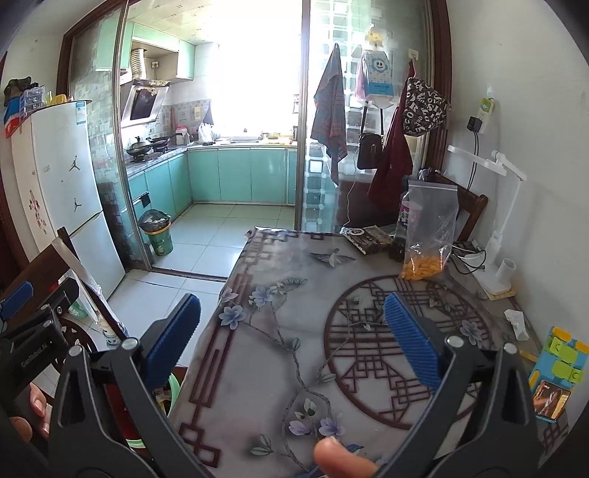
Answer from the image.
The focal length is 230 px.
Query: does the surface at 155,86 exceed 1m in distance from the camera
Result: yep
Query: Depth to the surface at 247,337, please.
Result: The depth is 0.41m.
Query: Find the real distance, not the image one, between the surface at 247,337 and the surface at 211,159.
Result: It's about 2.55m.
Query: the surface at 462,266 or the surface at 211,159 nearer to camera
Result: The surface at 462,266 is in front.
